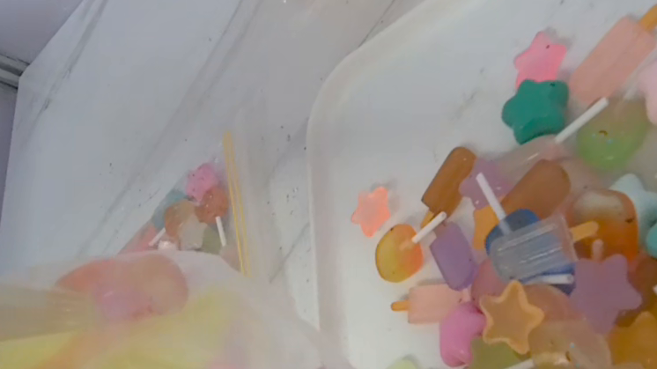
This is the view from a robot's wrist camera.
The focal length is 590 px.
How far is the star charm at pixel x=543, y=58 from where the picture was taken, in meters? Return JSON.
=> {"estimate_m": 0.222}
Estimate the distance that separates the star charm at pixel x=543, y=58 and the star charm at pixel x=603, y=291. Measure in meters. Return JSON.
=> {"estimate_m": 0.093}
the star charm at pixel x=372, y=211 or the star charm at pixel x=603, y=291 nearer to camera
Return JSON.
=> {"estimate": "star charm at pixel x=603, y=291"}
